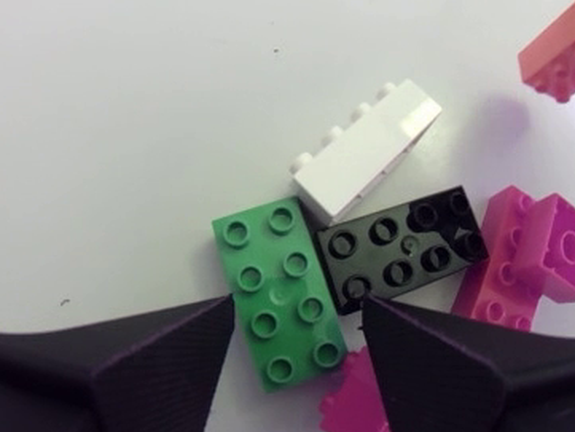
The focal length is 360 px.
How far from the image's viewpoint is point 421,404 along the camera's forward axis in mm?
80

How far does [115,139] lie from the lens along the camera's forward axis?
15.3cm

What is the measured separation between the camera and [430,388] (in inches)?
2.99

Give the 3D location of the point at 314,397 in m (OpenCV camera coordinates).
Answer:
(0.010, 0.071, 0.129)

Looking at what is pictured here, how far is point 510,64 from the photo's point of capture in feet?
0.574

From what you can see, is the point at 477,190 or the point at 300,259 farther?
the point at 477,190

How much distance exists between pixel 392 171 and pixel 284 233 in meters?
0.061

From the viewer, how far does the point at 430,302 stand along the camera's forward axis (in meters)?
0.139

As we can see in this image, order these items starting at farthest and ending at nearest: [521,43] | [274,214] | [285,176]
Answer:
1. [521,43]
2. [285,176]
3. [274,214]

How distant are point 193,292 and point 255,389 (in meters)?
0.045

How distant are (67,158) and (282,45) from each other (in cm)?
12.0

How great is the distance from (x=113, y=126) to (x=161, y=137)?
0.088 ft

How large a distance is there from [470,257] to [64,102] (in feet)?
0.670

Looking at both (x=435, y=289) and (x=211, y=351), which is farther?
(x=435, y=289)

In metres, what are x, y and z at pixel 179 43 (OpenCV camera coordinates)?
(-0.057, -0.089, 0.168)

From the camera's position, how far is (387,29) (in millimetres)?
175

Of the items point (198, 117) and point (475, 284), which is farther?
point (198, 117)

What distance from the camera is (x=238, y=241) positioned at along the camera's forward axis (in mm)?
123

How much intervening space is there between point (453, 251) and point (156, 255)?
0.383ft

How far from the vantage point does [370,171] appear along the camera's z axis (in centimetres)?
12.0

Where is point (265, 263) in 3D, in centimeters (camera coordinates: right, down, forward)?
(-0.8, 1.6, 12.1)

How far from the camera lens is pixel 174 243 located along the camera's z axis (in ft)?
0.467

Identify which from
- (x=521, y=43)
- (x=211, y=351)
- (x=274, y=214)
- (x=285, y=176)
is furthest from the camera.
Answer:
(x=521, y=43)
